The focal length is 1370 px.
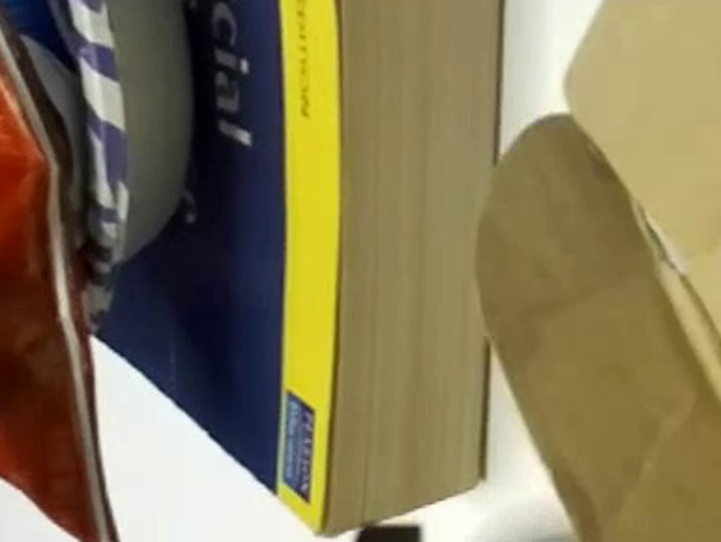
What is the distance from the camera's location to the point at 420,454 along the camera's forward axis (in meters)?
0.337

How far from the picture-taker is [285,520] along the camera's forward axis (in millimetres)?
473

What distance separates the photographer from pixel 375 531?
15.0 centimetres

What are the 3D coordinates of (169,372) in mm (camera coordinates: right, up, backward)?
(-54, -30, -403)

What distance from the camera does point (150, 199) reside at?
34.2cm

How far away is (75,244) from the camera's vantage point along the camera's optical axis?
1.075 feet

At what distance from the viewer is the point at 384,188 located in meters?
0.311

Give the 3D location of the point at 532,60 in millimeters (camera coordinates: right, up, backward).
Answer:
(39, 47, -312)

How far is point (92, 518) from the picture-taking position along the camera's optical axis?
34.2 cm

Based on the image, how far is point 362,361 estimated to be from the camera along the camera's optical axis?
0.321 m

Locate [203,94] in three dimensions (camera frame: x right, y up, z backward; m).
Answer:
(-0.038, 0.043, -0.354)

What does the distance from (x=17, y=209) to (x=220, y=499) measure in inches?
8.98

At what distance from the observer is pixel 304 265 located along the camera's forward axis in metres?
0.325
